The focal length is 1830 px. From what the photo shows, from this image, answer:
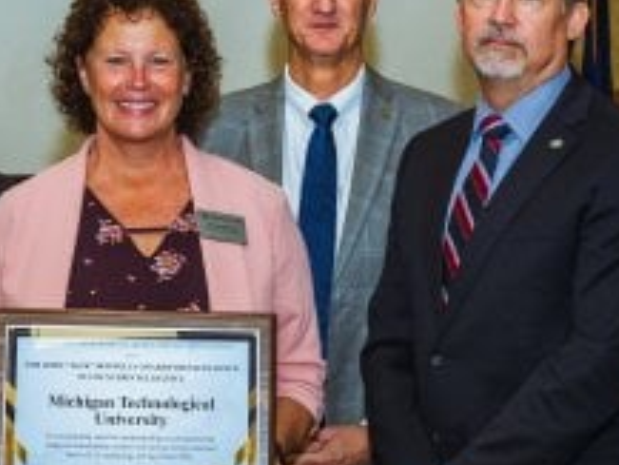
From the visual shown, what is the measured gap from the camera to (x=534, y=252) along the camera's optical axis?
119 inches

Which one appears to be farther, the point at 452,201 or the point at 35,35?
the point at 35,35

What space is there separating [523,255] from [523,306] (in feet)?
0.27

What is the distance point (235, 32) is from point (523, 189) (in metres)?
4.88

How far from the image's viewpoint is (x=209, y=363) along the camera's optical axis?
111 inches

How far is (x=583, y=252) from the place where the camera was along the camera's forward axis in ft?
9.92

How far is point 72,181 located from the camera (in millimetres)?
3031

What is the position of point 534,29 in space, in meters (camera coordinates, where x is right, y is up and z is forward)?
(0.37, 0.34, 3.14)

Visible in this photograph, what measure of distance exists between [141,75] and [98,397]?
22.1 inches

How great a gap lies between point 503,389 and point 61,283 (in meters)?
0.74

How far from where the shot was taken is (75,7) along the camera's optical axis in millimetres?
3162

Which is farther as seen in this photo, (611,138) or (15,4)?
(15,4)

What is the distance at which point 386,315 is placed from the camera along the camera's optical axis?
324 centimetres

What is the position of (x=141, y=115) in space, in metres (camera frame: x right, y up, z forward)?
(-0.28, 0.19, 3.00)

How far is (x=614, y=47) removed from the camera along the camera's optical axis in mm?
8889

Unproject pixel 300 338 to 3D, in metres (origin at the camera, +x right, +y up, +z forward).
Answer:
(-0.02, -0.18, 3.09)

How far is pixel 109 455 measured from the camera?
9.14ft

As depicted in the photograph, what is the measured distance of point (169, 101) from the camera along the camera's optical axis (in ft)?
9.93

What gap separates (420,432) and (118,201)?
2.09 feet

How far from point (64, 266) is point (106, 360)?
0.74ft
